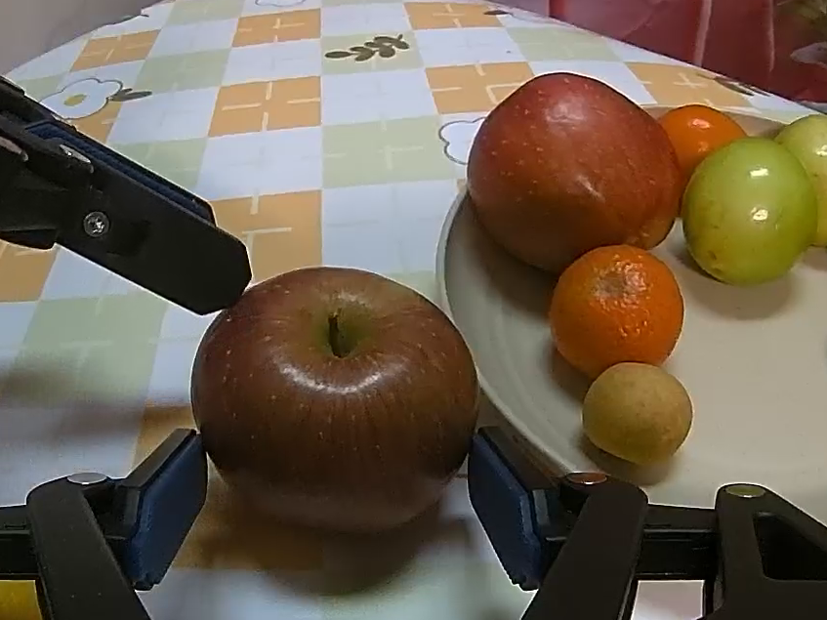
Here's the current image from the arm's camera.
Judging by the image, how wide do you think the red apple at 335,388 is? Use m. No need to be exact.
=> Around 0.06 metres across.
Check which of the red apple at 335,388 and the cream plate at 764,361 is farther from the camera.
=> The cream plate.
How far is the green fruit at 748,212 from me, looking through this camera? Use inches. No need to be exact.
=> Somewhere near 8 inches.
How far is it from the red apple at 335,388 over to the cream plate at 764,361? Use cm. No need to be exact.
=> It comes to 15 centimetres.
